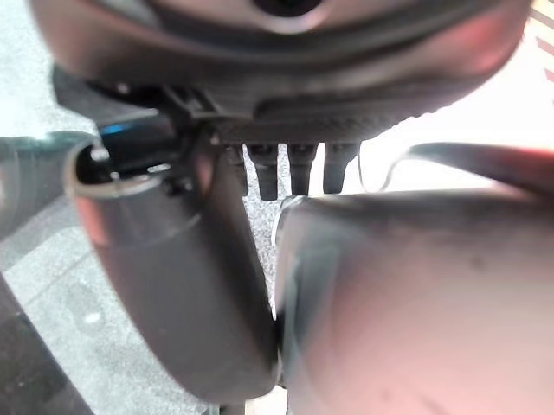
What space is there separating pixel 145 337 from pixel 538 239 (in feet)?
0.37

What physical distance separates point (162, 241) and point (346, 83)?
52 mm

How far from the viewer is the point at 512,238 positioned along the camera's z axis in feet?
0.22

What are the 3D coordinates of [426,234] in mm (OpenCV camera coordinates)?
(45, 6, 77)

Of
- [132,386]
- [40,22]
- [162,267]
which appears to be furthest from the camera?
[132,386]

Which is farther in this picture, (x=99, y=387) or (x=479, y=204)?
(x=99, y=387)

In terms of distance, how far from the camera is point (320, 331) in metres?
0.08

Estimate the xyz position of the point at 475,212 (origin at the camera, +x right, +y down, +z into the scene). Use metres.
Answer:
(0.061, 0.000, 0.078)

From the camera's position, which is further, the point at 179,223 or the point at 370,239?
the point at 370,239

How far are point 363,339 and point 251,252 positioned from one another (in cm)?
4.1

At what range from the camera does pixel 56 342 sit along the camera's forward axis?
1.844ft

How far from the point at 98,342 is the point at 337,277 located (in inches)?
26.21

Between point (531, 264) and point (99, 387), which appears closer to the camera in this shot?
point (531, 264)

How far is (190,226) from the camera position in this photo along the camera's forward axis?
62 mm

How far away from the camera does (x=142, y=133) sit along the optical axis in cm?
5.5

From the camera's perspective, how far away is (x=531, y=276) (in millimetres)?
61

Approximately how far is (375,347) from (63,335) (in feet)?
2.38

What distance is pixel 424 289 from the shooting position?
0.224 ft

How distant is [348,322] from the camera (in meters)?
0.08

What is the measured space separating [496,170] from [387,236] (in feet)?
0.38

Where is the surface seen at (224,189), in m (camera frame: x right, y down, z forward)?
(-0.013, -0.006, 0.068)

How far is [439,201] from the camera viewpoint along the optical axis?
8.6cm

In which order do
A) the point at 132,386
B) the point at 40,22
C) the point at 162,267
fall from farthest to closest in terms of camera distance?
1. the point at 132,386
2. the point at 162,267
3. the point at 40,22
